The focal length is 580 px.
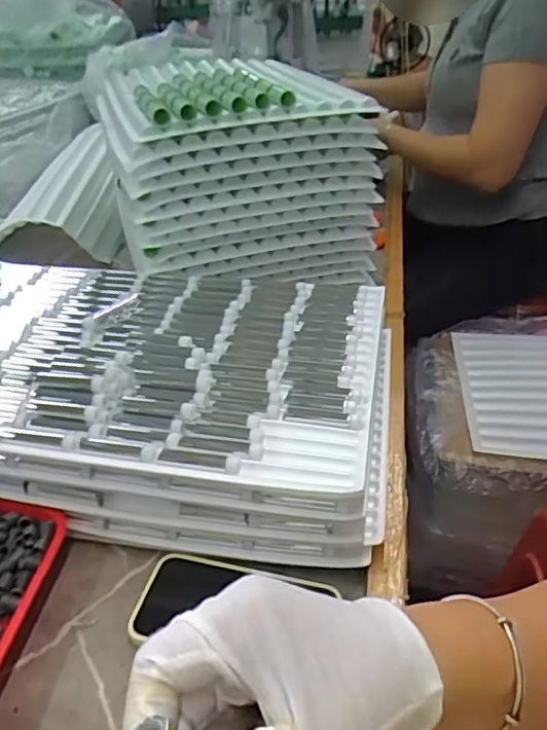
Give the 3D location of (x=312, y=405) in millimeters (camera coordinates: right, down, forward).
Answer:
(32, 34, 484)

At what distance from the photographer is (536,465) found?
843 mm

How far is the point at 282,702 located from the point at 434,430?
75.0 centimetres

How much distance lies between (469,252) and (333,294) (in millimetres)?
568

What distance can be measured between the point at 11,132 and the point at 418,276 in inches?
33.84

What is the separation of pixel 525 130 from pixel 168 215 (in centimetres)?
68.4

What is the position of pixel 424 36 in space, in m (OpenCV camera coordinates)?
(0.445, -0.971, 1.709)

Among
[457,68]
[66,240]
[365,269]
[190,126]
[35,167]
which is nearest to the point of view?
[190,126]

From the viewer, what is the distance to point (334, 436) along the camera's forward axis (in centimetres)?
46.3

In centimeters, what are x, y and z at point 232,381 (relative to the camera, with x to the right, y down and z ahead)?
(-3.6, 1.5, 51.9)

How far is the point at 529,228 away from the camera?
1113 mm

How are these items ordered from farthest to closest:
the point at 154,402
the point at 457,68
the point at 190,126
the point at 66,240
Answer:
the point at 457,68 > the point at 66,240 > the point at 190,126 > the point at 154,402

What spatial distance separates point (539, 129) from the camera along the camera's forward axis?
39.99 inches

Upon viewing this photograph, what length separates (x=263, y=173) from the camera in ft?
2.276

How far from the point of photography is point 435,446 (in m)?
0.870

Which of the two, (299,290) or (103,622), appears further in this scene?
(299,290)

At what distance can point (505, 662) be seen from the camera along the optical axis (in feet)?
0.855

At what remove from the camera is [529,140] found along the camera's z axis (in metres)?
1.034

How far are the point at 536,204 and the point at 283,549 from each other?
0.911 m

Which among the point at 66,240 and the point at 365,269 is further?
the point at 66,240

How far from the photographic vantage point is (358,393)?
1.640 feet

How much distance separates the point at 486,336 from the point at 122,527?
84.1cm

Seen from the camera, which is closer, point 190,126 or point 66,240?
point 190,126
